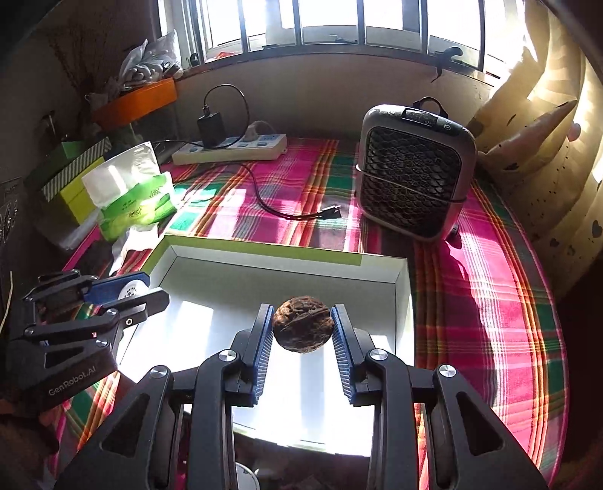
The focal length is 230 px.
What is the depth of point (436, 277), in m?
0.202
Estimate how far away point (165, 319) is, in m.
0.190
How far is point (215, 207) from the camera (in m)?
0.304
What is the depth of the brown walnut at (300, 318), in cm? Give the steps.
Actual span: about 2.8 cm
Edge pixels: (294, 297), (310, 352)
Span in pixels = sqrt((310 - 294)^2 + (352 - 297)^2) = 57 px
Depth = focal length * actual span / span in pixels = 230 * 2.8 / 57 = 11.3 cm
